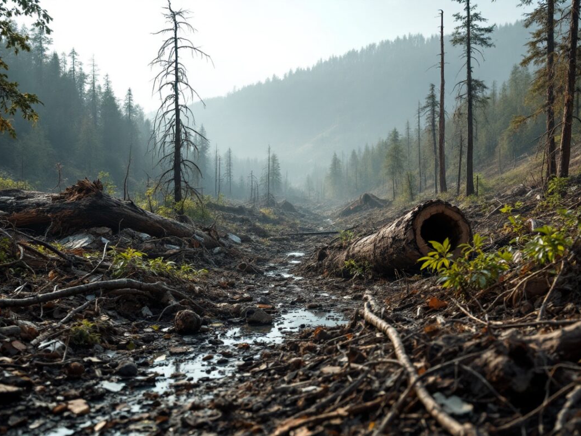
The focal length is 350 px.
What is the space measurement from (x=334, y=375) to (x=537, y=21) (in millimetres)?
19160

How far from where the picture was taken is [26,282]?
17.5ft

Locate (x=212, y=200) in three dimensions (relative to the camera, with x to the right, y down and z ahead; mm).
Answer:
(-7616, -1690, 34033)

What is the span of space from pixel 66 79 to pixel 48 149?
20.0 meters

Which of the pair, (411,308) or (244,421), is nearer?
(244,421)

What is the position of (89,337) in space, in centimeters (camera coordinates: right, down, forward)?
(-235, 139, 411)

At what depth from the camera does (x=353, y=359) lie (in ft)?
9.82

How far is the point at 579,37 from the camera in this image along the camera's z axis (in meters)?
11.5

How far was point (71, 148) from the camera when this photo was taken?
6273 centimetres

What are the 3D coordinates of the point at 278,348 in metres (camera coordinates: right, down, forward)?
(-0.15, 1.61, 4.33)

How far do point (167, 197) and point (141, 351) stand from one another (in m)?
13.0

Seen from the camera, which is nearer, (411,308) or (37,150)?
(411,308)

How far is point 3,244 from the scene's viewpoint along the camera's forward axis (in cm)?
606

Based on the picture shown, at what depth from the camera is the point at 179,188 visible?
15545 mm

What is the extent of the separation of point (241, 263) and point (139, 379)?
23.6 feet

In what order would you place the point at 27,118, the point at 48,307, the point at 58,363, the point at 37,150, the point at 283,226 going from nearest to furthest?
the point at 58,363
the point at 48,307
the point at 27,118
the point at 283,226
the point at 37,150

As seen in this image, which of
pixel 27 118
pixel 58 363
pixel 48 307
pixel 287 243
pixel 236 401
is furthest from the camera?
pixel 287 243

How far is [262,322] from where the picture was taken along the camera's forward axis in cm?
570

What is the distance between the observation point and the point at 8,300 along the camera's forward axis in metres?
3.96

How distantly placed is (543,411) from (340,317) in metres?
4.06

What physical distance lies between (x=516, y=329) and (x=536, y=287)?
3.40 ft

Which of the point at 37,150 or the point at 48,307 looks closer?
the point at 48,307

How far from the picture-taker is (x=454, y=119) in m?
23.3
